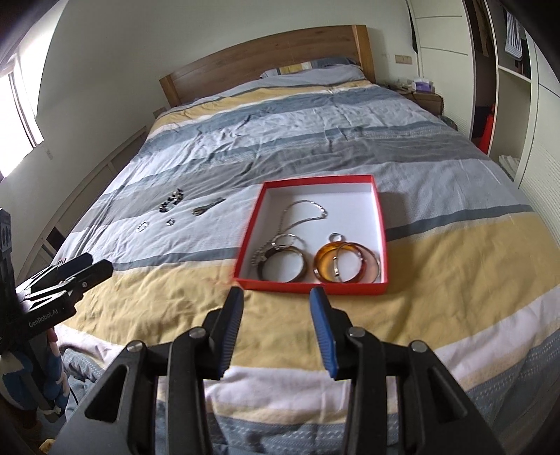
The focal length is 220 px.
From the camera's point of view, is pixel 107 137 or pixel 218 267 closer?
pixel 218 267

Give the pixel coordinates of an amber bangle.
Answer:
[324,261]

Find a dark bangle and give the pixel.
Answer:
(301,271)

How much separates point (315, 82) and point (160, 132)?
3.762 ft

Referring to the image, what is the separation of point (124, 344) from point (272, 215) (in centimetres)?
36.8

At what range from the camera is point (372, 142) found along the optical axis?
19.75 inches

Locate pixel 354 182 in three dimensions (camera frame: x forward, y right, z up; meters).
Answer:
(0.362, 0.141, 0.096)

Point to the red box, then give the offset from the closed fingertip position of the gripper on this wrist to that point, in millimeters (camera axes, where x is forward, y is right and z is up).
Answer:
(380, 224), offset (155, 148, 53)

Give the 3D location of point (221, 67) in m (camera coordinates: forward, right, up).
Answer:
(1.365, -0.468, 1.425)

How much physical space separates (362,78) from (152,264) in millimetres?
1599

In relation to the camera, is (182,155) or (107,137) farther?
(107,137)

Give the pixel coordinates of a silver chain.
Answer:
[308, 208]

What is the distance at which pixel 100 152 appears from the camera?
128.8cm

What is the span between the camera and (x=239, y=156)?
631 mm

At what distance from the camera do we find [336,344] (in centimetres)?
7.3

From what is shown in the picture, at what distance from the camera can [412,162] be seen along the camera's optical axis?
40.2cm

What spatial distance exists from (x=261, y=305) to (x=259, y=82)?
154.8 cm

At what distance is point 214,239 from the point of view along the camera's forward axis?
1.302 ft

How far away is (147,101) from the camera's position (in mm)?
1586

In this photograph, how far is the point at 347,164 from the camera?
448 millimetres

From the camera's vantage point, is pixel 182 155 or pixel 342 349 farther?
pixel 182 155
